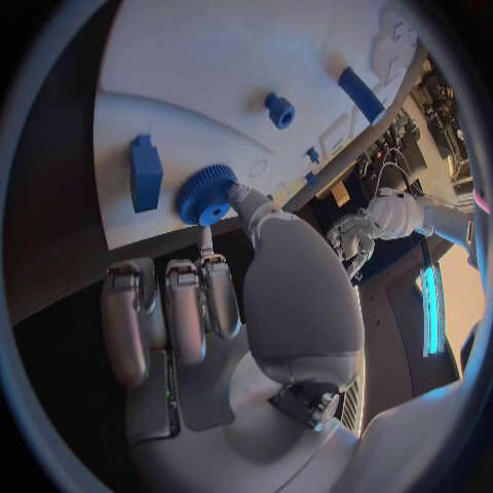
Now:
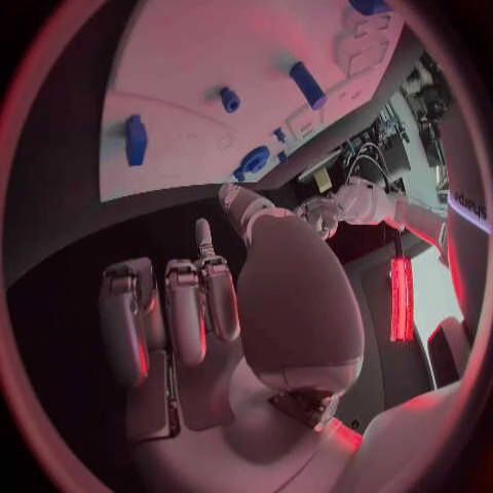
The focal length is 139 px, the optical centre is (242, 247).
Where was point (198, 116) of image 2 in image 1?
[231, 134]
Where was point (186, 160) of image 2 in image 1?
hidden
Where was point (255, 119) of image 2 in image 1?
[292, 138]
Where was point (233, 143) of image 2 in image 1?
[266, 168]
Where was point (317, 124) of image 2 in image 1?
[346, 138]
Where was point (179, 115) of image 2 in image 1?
[205, 133]
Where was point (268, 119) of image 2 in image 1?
[305, 138]
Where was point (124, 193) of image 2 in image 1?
[137, 237]
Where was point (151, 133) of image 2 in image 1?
[166, 159]
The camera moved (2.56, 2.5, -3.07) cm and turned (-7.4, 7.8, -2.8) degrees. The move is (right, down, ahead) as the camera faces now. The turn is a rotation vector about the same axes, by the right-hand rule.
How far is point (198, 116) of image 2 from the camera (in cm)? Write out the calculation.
Match in image 1: (231, 134)
Lens distortion: too large to triangulate
Depth ≈ 10.5 cm
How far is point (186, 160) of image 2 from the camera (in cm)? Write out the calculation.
Match in image 1: hidden, so can't triangulate
Depth ≈ 15.7 cm
